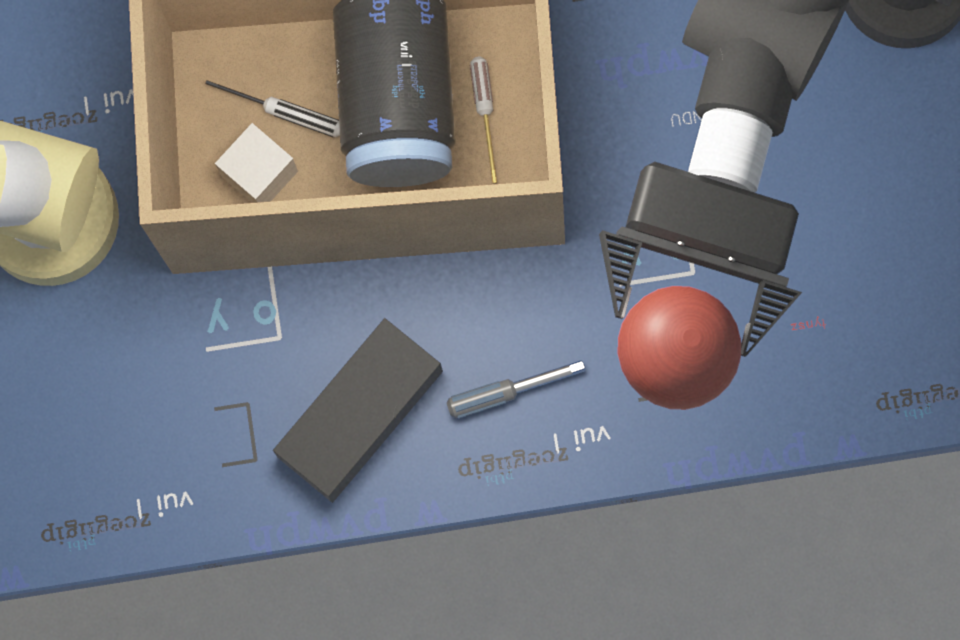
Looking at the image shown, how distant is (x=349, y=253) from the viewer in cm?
229.3

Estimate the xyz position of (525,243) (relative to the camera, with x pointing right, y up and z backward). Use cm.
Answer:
(3.4, 5.8, -230.2)

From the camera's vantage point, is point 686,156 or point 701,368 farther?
point 686,156

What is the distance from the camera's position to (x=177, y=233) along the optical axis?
219.1 cm

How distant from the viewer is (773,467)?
2275mm

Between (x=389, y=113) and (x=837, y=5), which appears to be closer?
(x=837, y=5)

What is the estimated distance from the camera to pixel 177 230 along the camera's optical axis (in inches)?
85.89

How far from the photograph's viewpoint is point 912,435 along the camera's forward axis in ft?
7.465

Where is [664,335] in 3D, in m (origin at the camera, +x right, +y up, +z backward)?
(0.114, -0.010, -1.876)

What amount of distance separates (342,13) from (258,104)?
152 millimetres

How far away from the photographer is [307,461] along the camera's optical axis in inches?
88.68

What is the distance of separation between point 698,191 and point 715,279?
0.387 metres

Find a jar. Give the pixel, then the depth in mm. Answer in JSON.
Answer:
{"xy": [394, 90], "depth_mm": 2188}

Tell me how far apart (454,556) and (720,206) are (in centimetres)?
128.7

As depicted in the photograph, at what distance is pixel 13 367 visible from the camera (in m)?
2.312

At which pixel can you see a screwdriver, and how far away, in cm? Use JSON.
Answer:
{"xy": [505, 391], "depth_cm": 227.7}

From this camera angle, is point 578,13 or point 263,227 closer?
point 263,227

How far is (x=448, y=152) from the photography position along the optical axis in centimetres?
220.7

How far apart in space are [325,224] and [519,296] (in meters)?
0.188
